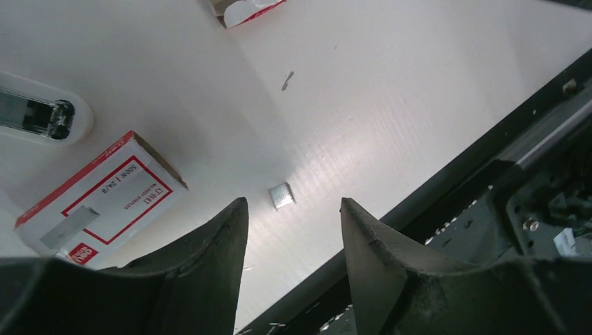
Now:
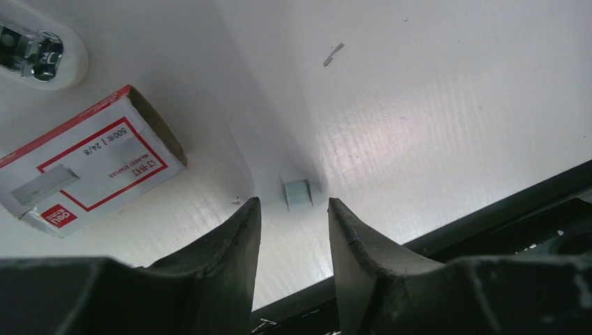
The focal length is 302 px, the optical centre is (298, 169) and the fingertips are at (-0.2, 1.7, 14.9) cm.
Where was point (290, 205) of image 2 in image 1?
[277, 207]
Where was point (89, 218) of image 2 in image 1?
[109, 251]
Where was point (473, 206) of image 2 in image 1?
[422, 179]
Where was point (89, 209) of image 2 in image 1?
[108, 242]
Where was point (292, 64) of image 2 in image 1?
[258, 93]
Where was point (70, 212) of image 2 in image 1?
[92, 248]
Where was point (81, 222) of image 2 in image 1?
[102, 256]
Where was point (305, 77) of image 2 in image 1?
[270, 101]
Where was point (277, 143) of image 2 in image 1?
[257, 157]
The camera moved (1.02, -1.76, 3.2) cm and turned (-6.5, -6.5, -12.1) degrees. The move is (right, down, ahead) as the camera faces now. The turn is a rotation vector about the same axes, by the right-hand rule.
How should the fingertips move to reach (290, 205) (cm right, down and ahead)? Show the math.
In image 1: (277, 207)
Lens distortion: small
Without the rotation = (277, 207) rotated by (6.5, 6.5, 12.1) degrees = (307, 171)
Parallax in y = 171 − 205 = -34 px
Pixels from centre = 171 − 169 = 2 px
Depth = (focal length × move down − pixels from centre × move ahead) ÷ parallax = (302 × (-1.76) − 2 × 3.2) ÷ (-34) = (-531.52 − 6.4) ÷ (-34) = -537.92 ÷ (-34) = 15.8 cm
Right of the camera = (x − centre x) × depth ÷ focal length = (290 − 298) × 15.8 ÷ 302 = -0.4 cm
Down from the camera = (y − centre y) × depth ÷ focal length = (205 − 169) × 15.8 ÷ 302 = 1.9 cm
Offset = (right, down, depth) − fingertips = (-0.4, 1.9, 15.8) − (-0.2, 1.7, 14.9) = (-0.2, 0.2, 0.9) cm
Between the fingers? yes
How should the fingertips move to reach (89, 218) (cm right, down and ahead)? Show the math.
In image 1: (109, 251)
Lens distortion: small
Without the rotation = (109, 251) rotated by (6.5, 6.5, 12.1) degrees = (148, 177)
Parallax in x = 148 − 89 = 59 px
Pixels from centre = 148 − 298 = -150 px
Depth = (focal length × move right − pixels from centre × move ahead) ÷ parallax = (302 × 1.02 − (-150) × 3.2) ÷ 59 = (308.04 − (-480)) ÷ 59 = 788.04 ÷ 59 = 13.4 cm
Right of the camera = (x − centre x) × depth ÷ focal length = (89 − 298) × 13.4 ÷ 302 = -9.3 cm
Down from the camera = (y − centre y) × depth ÷ focal length = (218 − 169) × 13.4 ÷ 302 = 2.2 cm
Offset = (right, down, depth) − fingertips = (-9.3, 2.2, 13.4) − (-0.2, 1.7, 14.9) = (-9.1, 0.5, -1.5) cm
Between the fingers? no
